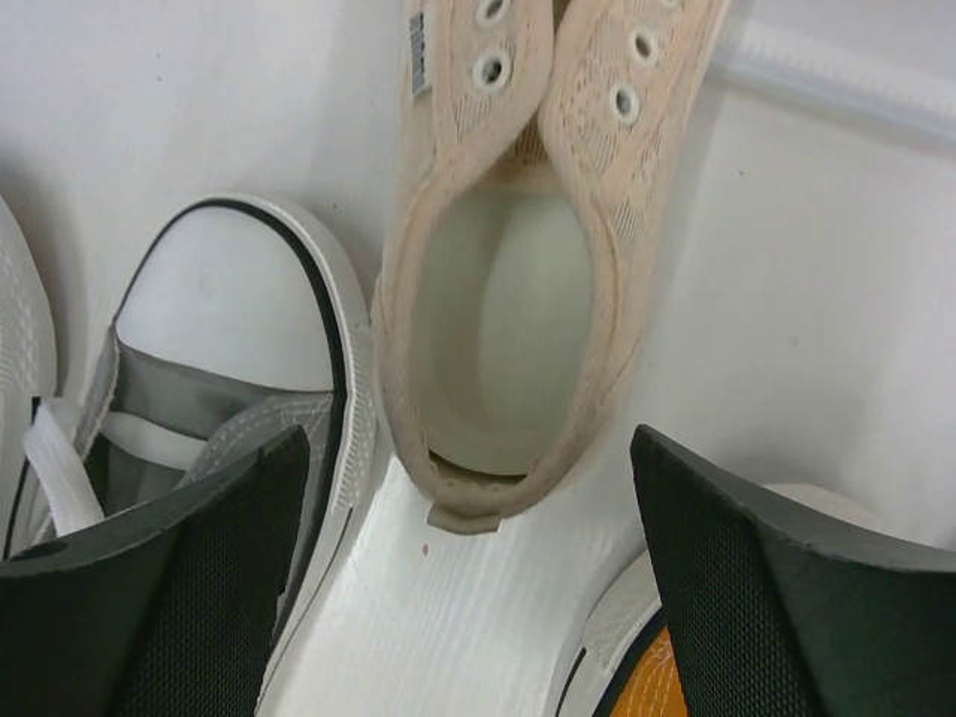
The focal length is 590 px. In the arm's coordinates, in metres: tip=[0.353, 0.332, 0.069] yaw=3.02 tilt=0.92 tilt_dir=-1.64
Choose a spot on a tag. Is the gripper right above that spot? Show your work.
Tag: pixel (420, 33)
Where the gripper would land: (467, 441)
Gap right in the image ≈ -0.008 m
Gap up in the image ≈ 0.095 m
Image right, in the arm's axes = (cos(yaw), sin(yaw)) = (cos(3.02), sin(3.02)) = (-0.993, 0.121)
Image up, in the arm's axes = (-sin(yaw), cos(yaw)) = (-0.121, -0.993)
Move = gap right × image right + gap up × image up = -0.008 × (-0.993, 0.121) + 0.095 × (-0.121, -0.993) = (-0.004, -0.095) m
Goal = tip + move = (0.353, 0.332) + (-0.004, -0.095) = (0.349, 0.237) m
Distance to move = √((-0.004)² + (-0.095)²) = 0.095 m
Lined up (within 0.02 m)? 0.095 ≥ 0.02, so no
